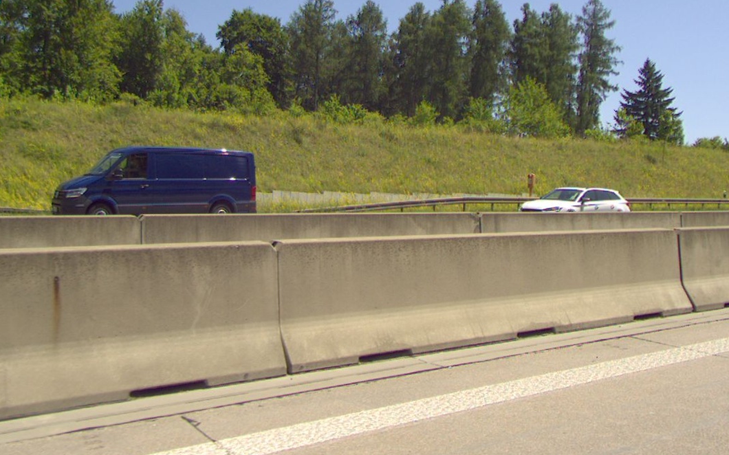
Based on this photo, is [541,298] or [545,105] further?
[545,105]

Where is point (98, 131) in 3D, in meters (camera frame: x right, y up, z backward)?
(-12.87, 4.42, -31.30)

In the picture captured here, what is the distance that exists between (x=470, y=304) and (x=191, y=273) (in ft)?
9.86

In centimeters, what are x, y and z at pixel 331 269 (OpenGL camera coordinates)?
(-30, -35, -591)

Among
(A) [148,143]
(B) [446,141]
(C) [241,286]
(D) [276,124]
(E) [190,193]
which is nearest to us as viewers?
(C) [241,286]

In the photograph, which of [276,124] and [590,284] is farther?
[276,124]

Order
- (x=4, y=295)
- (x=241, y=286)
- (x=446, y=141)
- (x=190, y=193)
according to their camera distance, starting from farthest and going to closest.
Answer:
(x=446, y=141) > (x=190, y=193) > (x=241, y=286) > (x=4, y=295)

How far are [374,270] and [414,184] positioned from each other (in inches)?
1273

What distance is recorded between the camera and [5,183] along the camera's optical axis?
81.6 ft

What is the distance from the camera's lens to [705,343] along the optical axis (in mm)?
6903

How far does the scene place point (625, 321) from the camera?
26.0 ft

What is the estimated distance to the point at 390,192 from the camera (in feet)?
122

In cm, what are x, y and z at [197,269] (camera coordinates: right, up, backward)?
(-128, -31, -508)

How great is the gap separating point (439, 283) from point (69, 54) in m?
49.8

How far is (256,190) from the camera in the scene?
2059 centimetres

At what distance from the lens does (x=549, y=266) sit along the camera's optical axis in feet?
25.2

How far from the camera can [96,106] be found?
107ft

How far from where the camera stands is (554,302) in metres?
7.66

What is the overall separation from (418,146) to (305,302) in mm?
38947

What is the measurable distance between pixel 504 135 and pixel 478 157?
6.12 m

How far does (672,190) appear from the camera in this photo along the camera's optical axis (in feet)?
179

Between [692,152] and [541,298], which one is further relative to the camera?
[692,152]

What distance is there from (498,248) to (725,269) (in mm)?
4593
